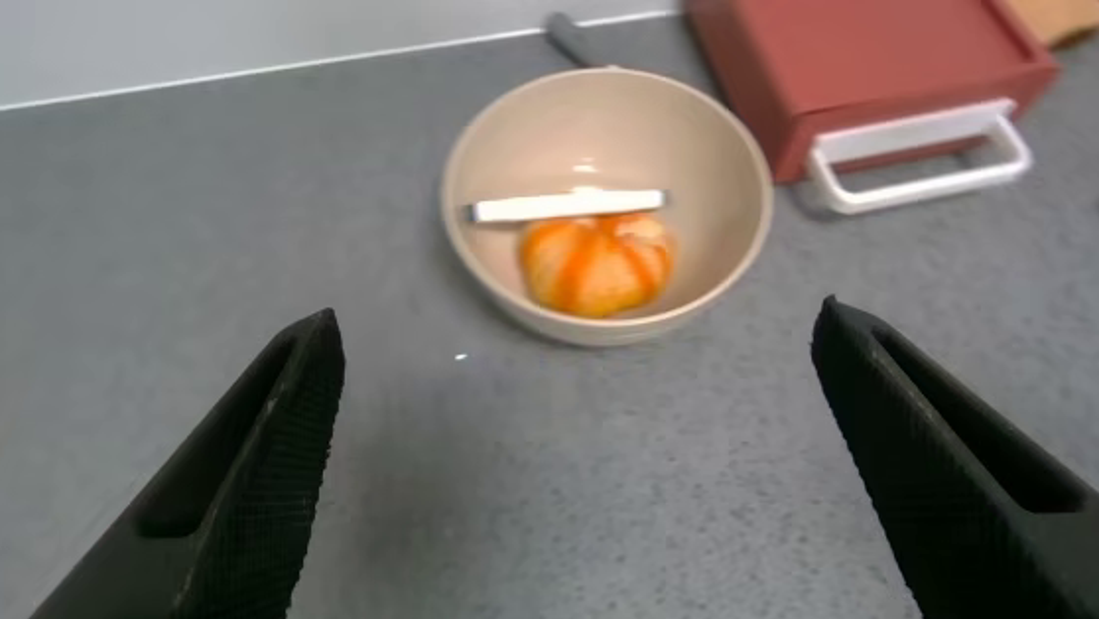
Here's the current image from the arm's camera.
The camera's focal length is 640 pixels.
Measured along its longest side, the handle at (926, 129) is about 0.155 m.
